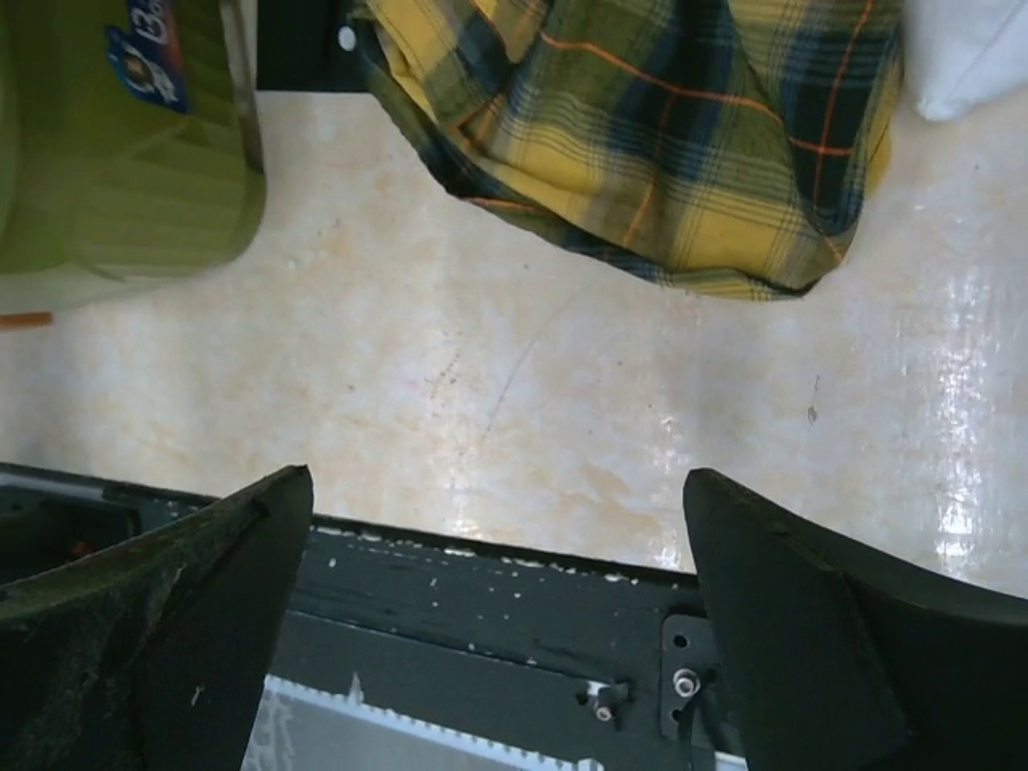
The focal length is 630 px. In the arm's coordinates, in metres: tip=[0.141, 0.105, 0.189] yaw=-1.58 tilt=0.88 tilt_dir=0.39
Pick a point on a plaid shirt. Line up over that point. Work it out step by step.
Plaid shirt: pixel (686, 143)
Going straight down, the gripper lands at: (658, 403)
Error right in the image ≈ 0.012 m
Error up in the image ≈ 0.123 m
Image right, in the arm's axes = (cos(yaw), sin(yaw)) = (cos(-1.58), sin(-1.58)) = (-0.009, -1.000)
Image up, in the arm's axes = (-sin(yaw), cos(yaw)) = (1.000, -0.009)
Move = error right × image right + error up × image up = 0.012 × (-0.009, -1.000) + 0.123 × (1.000, -0.009) = (0.123, -0.013) m
Target = tip + move = (0.141, 0.105) + (0.123, -0.013) = (0.264, 0.092) m
Length of the move = √(0.123² + (-0.013)²) = 0.124 m
Lined up before the move (within 0.02 m)? 0.124 ≥ 0.02, so no
